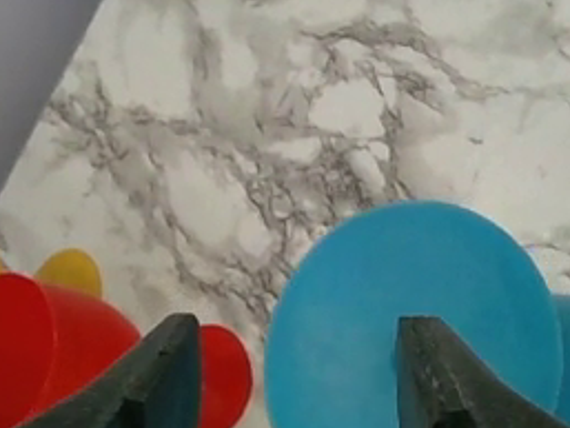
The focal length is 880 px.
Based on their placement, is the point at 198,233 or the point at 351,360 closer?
the point at 351,360

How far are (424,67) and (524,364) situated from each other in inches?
14.71

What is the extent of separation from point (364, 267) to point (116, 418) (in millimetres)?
118

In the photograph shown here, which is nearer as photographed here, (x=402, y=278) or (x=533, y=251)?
(x=402, y=278)

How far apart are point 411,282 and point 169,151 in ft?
1.486

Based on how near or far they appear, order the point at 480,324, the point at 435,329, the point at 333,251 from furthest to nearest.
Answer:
the point at 333,251, the point at 480,324, the point at 435,329

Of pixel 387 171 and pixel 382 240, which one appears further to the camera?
pixel 387 171

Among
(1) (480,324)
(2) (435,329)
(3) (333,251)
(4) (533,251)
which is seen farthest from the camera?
(4) (533,251)

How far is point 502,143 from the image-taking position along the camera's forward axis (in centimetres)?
49.5

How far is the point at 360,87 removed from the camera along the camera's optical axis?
21.95 inches

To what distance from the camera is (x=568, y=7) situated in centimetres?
49.1

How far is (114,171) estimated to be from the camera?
66.4 cm

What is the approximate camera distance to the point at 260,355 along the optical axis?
1.818 feet

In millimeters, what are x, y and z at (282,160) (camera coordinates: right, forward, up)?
(-1, 579, 35)

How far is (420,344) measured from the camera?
0.125 m

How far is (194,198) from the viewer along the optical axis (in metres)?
0.614

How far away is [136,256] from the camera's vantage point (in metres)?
0.632

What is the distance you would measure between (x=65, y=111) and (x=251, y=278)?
0.240 m

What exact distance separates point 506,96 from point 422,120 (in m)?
0.054

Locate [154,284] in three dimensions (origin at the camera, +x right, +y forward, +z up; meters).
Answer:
(-0.091, 0.617, -0.050)

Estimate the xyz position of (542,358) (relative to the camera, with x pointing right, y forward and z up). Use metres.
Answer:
(0.055, 0.182, -0.031)

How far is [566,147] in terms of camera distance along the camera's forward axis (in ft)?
1.554
